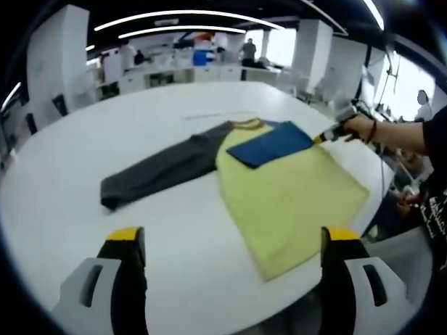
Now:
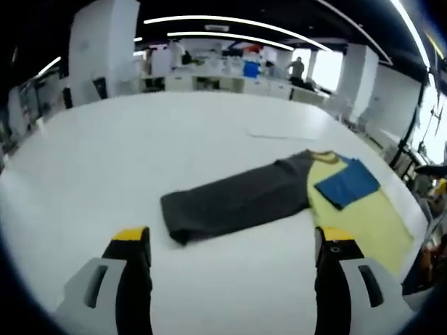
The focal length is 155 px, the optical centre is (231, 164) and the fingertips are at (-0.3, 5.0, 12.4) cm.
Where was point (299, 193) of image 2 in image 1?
[207, 159]
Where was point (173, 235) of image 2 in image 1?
[104, 204]
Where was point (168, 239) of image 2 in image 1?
[104, 209]
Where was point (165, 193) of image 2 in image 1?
[107, 177]
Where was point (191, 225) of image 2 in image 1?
[112, 194]
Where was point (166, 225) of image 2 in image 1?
[101, 199]
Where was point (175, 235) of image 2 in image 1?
[105, 204]
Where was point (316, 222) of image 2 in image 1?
[221, 182]
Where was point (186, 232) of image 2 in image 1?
[112, 200]
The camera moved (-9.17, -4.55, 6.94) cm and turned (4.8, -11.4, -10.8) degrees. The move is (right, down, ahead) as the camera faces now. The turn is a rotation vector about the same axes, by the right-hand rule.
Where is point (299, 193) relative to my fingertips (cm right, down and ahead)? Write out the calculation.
Same point in image 1: (207, 159)
Lens distortion: too large to triangulate
Estimated depth ≈ 28.8 cm
Right of the camera ≈ 13.7 cm
Down from the camera ≈ 6.0 cm
Offset = (right, down, depth) - fingertips = (13.7, 6.0, 28.8) - (-0.3, 5.0, 12.4) = (14.0, 1.0, 16.4) cm
Between the fingers? no
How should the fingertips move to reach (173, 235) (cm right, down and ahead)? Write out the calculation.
Same point in image 1: (104, 204)
Lens distortion: too large to triangulate
Estimated depth ≈ 17.6 cm
Right of the camera ≈ -7.5 cm
Down from the camera ≈ 9.2 cm
Offset = (right, down, depth) - fingertips = (-7.5, 9.2, 17.6) - (-0.3, 5.0, 12.4) = (-7.2, 4.2, 5.2) cm
Between the fingers? no
